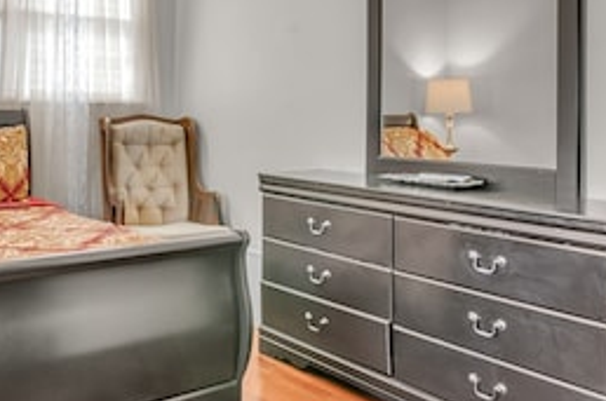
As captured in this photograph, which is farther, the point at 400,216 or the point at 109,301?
the point at 400,216

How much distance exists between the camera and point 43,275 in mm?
2036

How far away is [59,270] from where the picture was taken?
2.07 metres

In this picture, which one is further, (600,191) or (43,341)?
(600,191)

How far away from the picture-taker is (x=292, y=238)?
341cm

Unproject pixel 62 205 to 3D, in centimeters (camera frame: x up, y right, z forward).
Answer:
(-3, -153, 429)

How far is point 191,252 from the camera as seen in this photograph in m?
2.42

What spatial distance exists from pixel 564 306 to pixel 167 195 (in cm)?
262

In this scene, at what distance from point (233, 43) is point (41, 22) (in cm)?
122

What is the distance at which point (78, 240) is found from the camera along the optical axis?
2.53 metres

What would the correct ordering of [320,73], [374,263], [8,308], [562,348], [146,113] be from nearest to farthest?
1. [8,308]
2. [562,348]
3. [374,263]
4. [320,73]
5. [146,113]

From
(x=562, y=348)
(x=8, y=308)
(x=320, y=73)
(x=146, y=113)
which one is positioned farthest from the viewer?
(x=146, y=113)

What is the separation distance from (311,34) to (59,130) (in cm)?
168

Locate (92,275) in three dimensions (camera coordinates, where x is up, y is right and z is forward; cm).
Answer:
(-23, -66, 217)

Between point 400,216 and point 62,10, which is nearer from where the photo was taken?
point 400,216

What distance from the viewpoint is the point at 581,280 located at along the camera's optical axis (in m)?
2.46

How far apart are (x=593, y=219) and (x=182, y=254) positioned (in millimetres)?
1304

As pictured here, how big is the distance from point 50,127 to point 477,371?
2813 millimetres

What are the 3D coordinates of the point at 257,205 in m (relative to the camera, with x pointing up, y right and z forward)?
(-0.02, -0.30, 4.34)

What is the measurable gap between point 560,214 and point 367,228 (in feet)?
2.69

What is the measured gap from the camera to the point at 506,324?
105 inches

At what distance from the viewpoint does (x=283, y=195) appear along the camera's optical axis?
3444 millimetres

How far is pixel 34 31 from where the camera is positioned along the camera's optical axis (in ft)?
13.4
